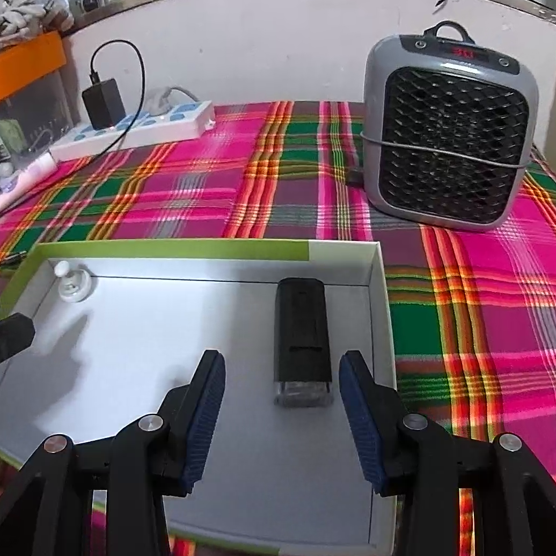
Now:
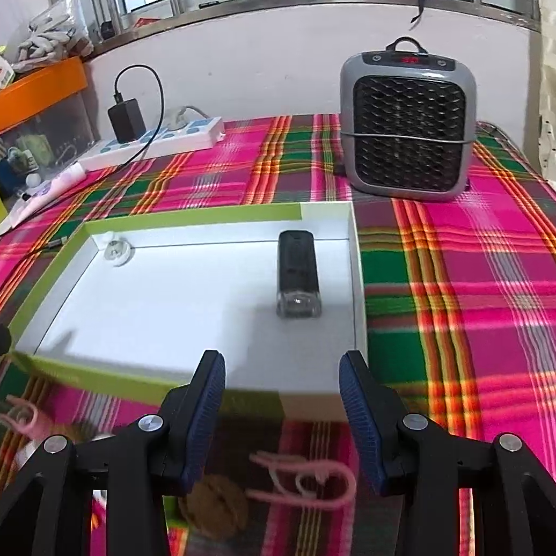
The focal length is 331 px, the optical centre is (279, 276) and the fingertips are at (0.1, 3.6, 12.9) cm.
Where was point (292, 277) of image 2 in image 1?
[297, 359]
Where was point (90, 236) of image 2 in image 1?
[46, 259]
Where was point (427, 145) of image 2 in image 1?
[474, 166]
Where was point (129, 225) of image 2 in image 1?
[92, 250]
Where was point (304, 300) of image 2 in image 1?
[311, 392]
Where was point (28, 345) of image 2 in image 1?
out of view
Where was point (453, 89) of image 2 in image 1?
[517, 99]
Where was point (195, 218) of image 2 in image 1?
[173, 249]
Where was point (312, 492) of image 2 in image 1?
out of view
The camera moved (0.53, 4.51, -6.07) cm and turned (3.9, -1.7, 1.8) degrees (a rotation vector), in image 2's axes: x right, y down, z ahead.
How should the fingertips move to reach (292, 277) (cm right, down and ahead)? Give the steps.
In image 1: (297, 359)
Lens distortion: small
Corrected for the turn = (297, 359) rotated by (-3.9, 1.7, -1.8) degrees = (310, 383)
Shift in y = 383 - 277 = 106 px
Pixels from centre = 383 - 276 = 107 px
Depth = (focal length * move down - pixels from centre * move ahead) / shift = (331 * 4.51 - 107 * (-6.07)) / 106 = (1492.81 - (-649.49)) / 106 = 2142.3 / 106 = 20.2 cm
Right of the camera = (x - centre x) * depth / focal length = (292 - 279) * 20.2 / 331 = 0.8 cm
Down from the camera = (y - centre y) * depth / focal length = (277 - 276) * 20.2 / 331 = 0.1 cm
From the fingertips = (right, down, depth) - fingertips = (0.8, 0.1, 20.2) - (0.1, 3.6, 12.9) = (0.7, -3.5, 7.3) cm
Between the fingers? no
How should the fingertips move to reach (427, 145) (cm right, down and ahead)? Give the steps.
In image 1: (474, 166)
Lens distortion: too large to triangulate
Estimated depth ~ 23.6 cm
Right of the camera ~ 12.1 cm
Down from the camera ~ -10.7 cm
From the fingertips = (right, down, depth) - fingertips = (12.1, -10.7, 23.6) - (0.1, 3.6, 12.9) = (12.0, -14.3, 10.7) cm
Between the fingers? no
